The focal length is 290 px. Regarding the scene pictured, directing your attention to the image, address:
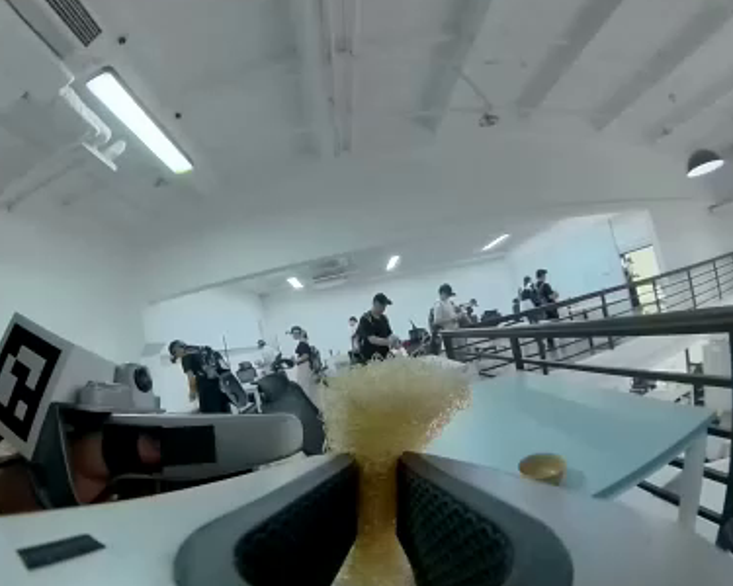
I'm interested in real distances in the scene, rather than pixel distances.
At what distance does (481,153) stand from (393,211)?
1.555 m

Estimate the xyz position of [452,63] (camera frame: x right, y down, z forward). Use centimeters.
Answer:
(85.6, -236.5, 252.6)

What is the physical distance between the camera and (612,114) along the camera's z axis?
3176mm

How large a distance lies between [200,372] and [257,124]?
2.823 meters

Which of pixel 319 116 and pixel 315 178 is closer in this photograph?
pixel 319 116

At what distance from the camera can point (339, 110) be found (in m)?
2.721

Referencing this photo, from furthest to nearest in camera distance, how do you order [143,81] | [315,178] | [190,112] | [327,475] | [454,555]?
[315,178]
[190,112]
[143,81]
[327,475]
[454,555]

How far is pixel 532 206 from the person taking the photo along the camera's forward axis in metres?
3.736

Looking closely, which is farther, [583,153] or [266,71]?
[583,153]

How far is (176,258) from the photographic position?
3.323 meters

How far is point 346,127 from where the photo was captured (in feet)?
10.015

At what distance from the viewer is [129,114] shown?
4.809 ft

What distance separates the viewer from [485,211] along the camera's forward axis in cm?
372.0

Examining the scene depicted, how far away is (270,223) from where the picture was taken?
3468 mm

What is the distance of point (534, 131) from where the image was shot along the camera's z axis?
3719mm

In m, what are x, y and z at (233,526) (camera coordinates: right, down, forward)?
(-0.031, 0.054, 0.053)

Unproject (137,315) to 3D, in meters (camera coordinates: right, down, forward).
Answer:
(-2.860, 0.248, 3.147)

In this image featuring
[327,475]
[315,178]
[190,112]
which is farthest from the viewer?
[315,178]

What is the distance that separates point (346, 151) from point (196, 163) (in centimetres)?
177.1

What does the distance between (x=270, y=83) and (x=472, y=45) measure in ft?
6.246

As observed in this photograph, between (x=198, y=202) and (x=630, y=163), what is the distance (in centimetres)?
670.6

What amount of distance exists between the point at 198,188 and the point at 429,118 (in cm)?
295.5

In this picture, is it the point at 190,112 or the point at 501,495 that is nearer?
the point at 501,495
